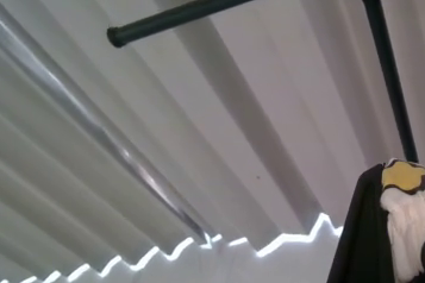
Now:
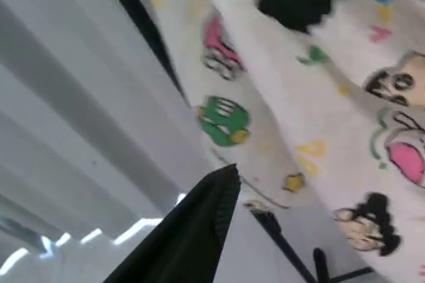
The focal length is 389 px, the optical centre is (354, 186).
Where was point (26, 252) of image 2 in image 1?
[192, 241]
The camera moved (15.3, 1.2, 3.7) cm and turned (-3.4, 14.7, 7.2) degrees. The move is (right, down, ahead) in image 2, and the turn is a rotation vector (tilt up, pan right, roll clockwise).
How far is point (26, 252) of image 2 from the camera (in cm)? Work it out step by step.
Match in image 1: (192, 241)
Lens distortion: too large to triangulate
Estimated depth ≈ 151.1 cm
